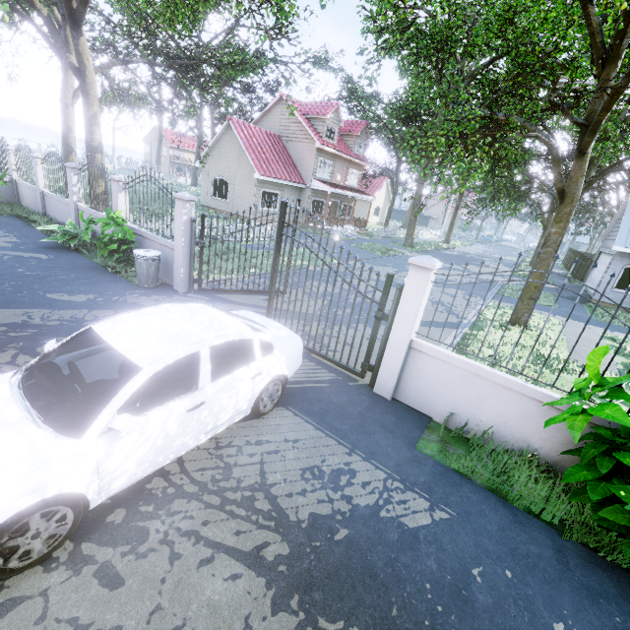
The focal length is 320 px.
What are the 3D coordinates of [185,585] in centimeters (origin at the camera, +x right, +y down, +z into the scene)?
(-109, 228, 266)

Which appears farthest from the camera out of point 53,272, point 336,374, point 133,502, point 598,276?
point 598,276

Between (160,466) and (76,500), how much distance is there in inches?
31.2

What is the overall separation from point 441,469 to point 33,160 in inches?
696

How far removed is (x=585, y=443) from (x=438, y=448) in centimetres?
181

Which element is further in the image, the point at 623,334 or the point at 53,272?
the point at 623,334

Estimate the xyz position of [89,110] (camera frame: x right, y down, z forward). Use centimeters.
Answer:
(-840, -759, 1171)

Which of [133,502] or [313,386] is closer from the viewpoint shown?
[133,502]

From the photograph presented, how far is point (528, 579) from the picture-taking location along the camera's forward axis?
10.6 feet

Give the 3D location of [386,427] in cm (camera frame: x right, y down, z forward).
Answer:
(113, 179, 500)

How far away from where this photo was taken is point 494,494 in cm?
415

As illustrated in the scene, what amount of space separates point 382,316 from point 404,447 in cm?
216

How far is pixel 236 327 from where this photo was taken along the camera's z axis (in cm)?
418

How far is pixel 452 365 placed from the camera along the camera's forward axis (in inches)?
200

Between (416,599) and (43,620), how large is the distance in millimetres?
2990

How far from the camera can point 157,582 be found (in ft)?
8.67

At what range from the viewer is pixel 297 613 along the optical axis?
2617mm

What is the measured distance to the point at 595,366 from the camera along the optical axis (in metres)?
3.77

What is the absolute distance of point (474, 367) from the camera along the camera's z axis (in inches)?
192

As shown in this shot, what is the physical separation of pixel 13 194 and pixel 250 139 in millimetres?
13815

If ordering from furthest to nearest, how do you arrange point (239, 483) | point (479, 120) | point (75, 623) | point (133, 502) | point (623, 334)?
point (623, 334) > point (479, 120) > point (239, 483) > point (133, 502) > point (75, 623)

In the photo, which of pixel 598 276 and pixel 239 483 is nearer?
pixel 239 483

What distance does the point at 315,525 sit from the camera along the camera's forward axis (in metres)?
3.34
